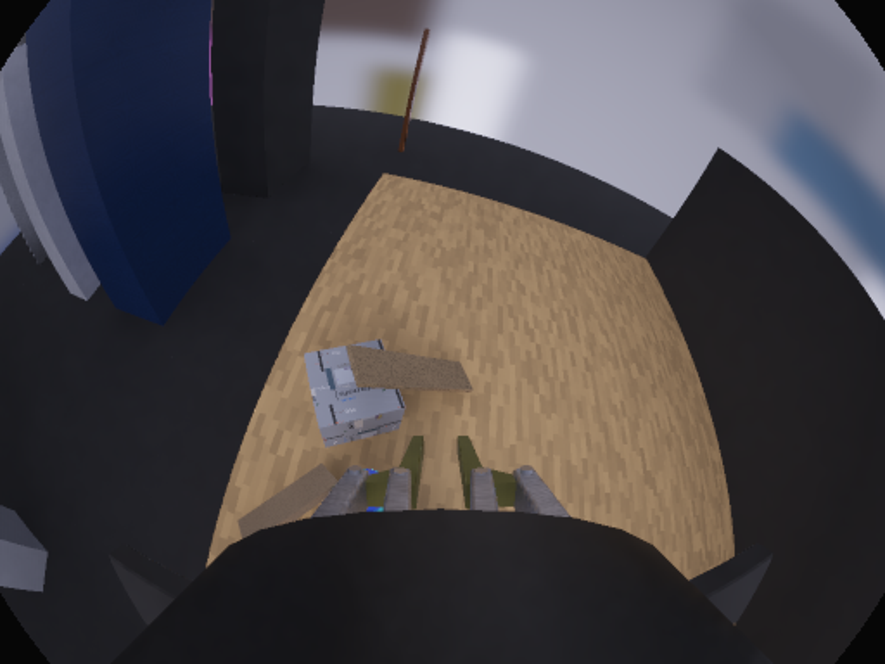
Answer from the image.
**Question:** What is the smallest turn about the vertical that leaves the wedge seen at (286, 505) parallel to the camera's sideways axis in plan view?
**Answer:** Approx. 45 deg.

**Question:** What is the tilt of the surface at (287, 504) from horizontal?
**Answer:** Approx. 45 deg.

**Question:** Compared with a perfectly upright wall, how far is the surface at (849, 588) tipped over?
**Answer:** Approx. 0 deg.

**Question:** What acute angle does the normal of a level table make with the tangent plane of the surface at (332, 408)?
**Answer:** Approx. 90 deg.

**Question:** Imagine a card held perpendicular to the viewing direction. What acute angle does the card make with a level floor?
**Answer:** Approx. 40 deg.

